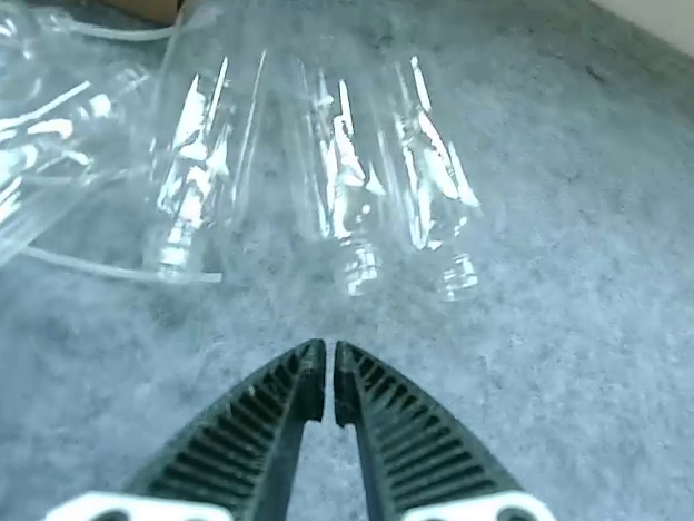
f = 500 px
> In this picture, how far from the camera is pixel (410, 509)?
Approximately 7.6 cm
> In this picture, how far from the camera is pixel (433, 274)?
Approximately 22.9 cm
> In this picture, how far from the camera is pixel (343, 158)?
Approximately 23.9 cm
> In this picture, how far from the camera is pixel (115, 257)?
Approximately 18.1 cm
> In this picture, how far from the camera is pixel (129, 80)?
Approximately 21.5 cm
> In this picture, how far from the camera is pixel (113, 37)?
Approximately 22.0 cm
